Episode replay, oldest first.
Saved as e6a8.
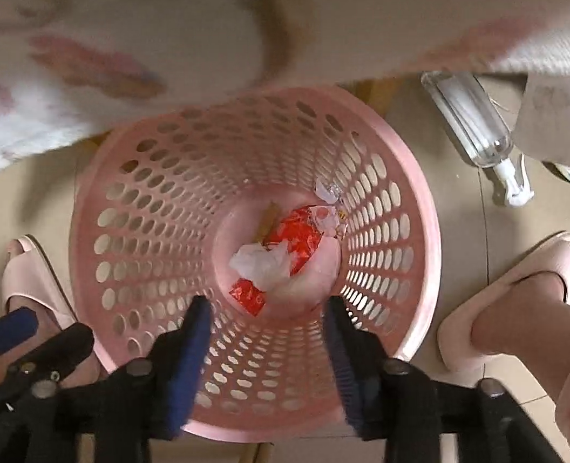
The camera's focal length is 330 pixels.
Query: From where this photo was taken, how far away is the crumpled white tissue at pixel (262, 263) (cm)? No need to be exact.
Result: 38 cm
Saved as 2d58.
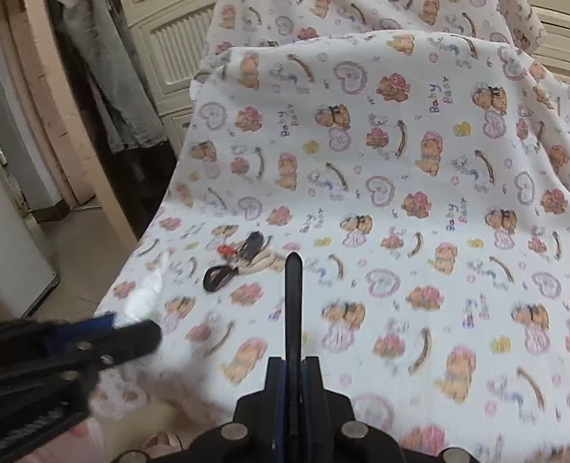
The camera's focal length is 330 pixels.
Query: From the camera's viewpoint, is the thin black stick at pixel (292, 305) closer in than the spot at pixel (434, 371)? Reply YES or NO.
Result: YES
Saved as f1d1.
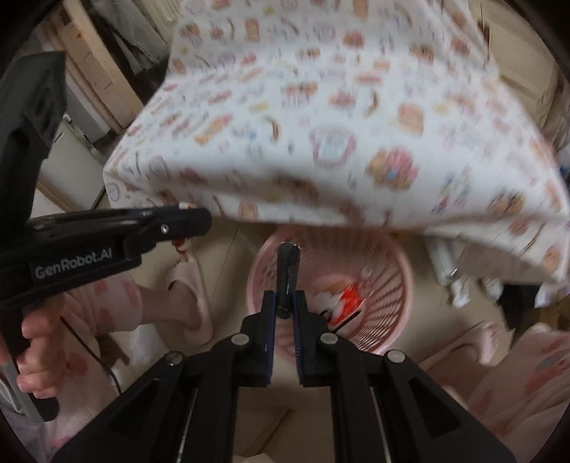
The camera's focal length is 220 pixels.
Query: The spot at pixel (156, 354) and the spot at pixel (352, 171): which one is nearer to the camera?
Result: the spot at pixel (352, 171)
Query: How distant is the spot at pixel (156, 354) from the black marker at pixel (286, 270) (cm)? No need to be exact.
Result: 61 cm
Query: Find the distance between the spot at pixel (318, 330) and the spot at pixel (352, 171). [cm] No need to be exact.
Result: 9 cm
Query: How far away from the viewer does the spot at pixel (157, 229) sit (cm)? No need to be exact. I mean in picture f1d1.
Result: 10 cm
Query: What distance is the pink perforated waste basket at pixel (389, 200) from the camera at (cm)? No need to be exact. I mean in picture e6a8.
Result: 22 cm
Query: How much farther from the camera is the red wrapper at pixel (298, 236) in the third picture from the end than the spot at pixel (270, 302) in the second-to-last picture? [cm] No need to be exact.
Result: 7 cm
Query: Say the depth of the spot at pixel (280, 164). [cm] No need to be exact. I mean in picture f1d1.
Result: 14 cm
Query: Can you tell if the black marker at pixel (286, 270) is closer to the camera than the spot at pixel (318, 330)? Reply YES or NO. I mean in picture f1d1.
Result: NO
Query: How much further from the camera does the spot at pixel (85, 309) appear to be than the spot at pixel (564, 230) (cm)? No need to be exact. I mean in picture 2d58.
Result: 83 cm
